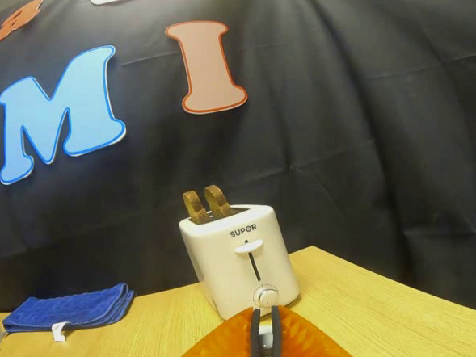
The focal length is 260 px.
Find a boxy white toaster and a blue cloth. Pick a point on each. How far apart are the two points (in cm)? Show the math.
Boxy white toaster: pixel (236, 245), depth ≈ 29.5 cm
Blue cloth: pixel (92, 309), depth ≈ 38.0 cm
Difference in the image plane ≈ 34.5 cm
Depth difference = 38.0 − 29.5 = 8.5 cm
Distance = √(difference in the image plane² + depth difference²) = √(34.5² + 8.5²) = 35.5 cm
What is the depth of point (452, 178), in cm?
35.1
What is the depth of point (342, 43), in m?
0.462
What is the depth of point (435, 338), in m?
0.163
